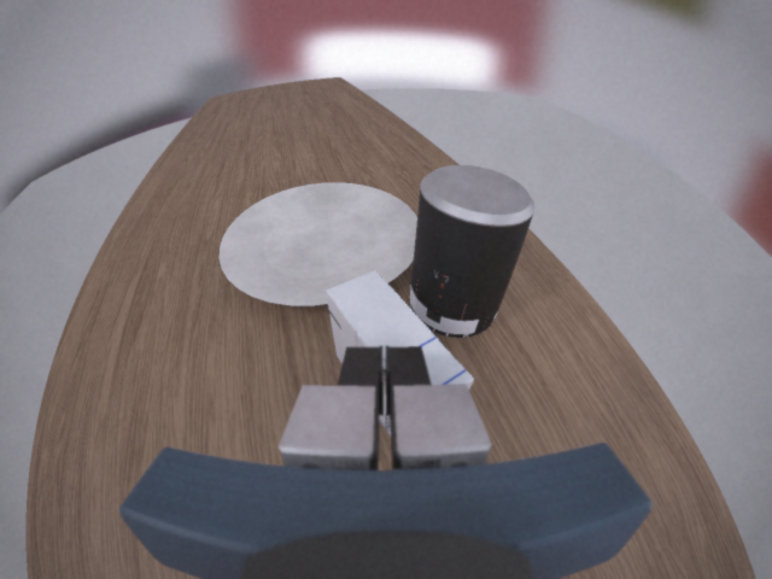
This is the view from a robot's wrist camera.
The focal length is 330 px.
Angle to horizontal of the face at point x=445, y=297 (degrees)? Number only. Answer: 90
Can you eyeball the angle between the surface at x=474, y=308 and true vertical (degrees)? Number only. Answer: 0
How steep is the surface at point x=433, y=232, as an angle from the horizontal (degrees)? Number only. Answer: 90
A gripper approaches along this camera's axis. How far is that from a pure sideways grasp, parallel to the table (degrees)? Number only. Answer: 45
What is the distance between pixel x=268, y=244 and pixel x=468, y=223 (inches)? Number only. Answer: 8.7
